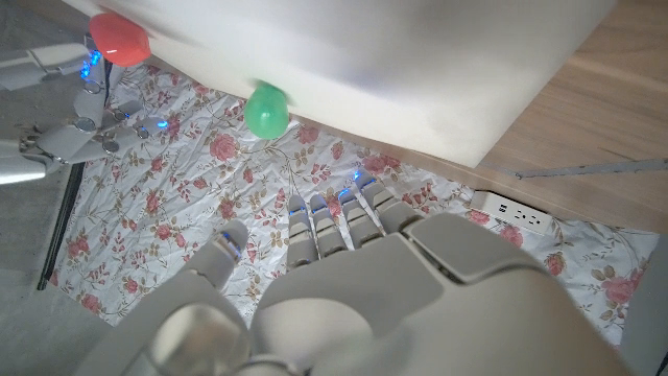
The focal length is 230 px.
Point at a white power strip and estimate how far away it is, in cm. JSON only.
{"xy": [506, 212], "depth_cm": 51.6}
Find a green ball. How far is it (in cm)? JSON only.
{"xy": [266, 108], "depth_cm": 34.1}
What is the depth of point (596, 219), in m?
0.404
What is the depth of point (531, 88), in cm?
13.2
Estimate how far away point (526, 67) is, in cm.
11.9
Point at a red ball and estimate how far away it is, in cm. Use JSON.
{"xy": [118, 37], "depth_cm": 30.7}
